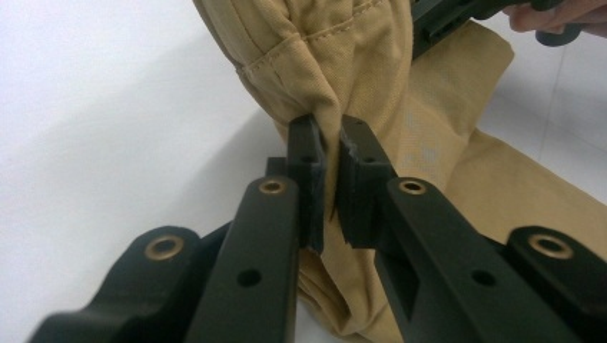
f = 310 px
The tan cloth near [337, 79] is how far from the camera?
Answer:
around 0.097 metres
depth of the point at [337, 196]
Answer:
around 0.097 metres
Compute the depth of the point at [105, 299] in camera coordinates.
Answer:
around 0.049 metres
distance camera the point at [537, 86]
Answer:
around 0.256 metres
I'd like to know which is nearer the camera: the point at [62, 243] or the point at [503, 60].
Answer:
the point at [62, 243]
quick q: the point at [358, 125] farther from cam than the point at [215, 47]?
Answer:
no
